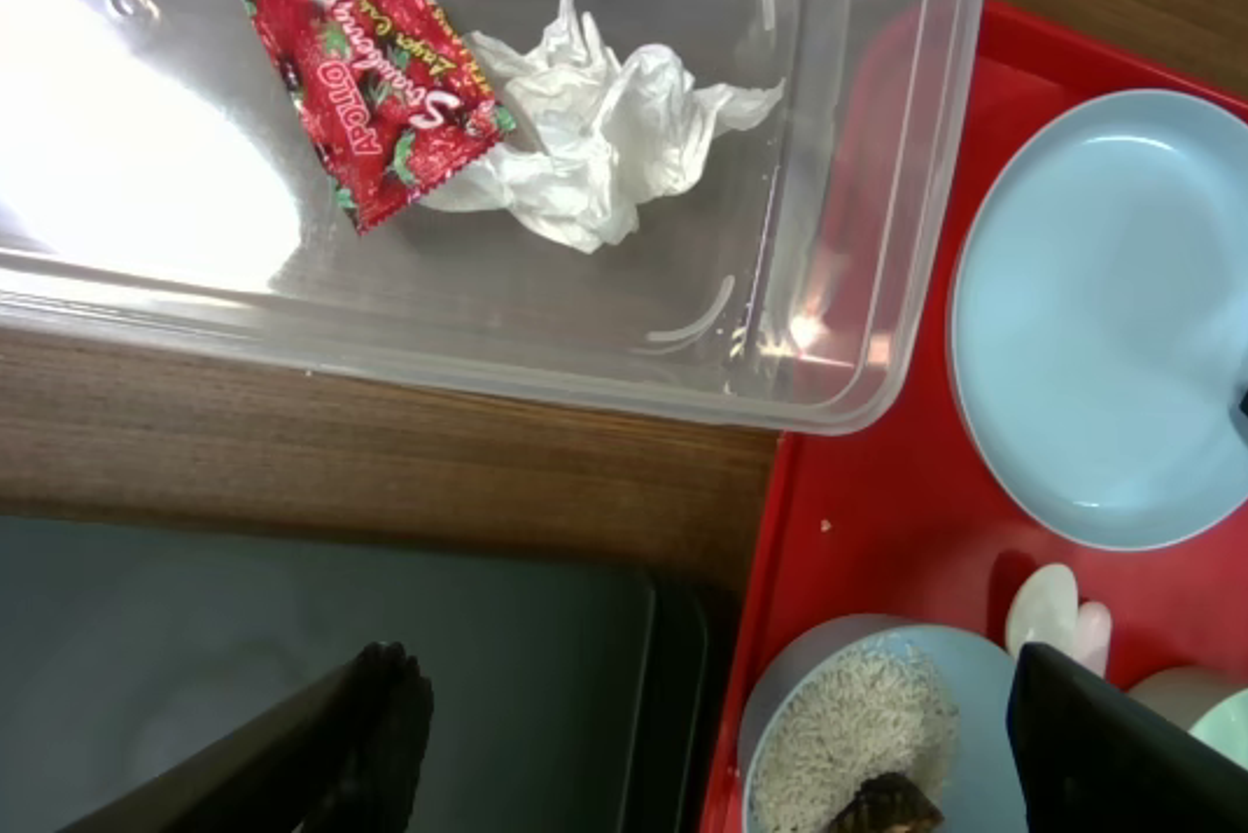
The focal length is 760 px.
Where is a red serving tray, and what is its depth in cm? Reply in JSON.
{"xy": [896, 537], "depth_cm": 30.4}
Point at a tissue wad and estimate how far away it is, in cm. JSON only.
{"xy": [617, 117], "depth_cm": 21.2}
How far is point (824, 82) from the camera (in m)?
0.270
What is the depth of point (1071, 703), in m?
0.079
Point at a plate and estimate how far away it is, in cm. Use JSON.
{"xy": [1141, 285], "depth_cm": 32.2}
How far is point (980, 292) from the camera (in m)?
0.303
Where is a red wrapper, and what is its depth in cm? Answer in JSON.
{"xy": [388, 89], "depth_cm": 21.5}
